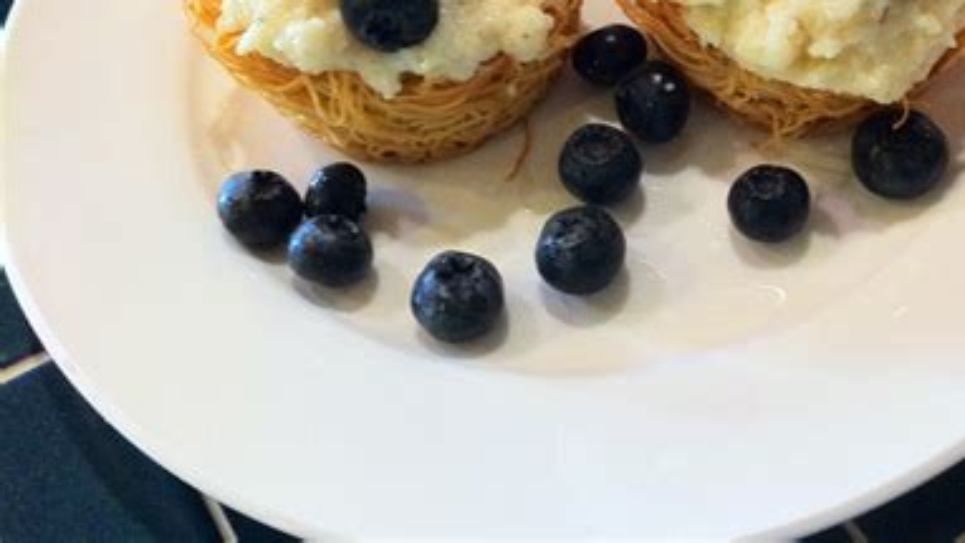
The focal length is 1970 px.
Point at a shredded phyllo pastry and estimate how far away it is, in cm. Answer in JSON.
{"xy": [418, 97], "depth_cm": 32.2}
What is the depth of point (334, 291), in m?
0.320
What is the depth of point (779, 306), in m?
0.313
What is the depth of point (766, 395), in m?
0.296
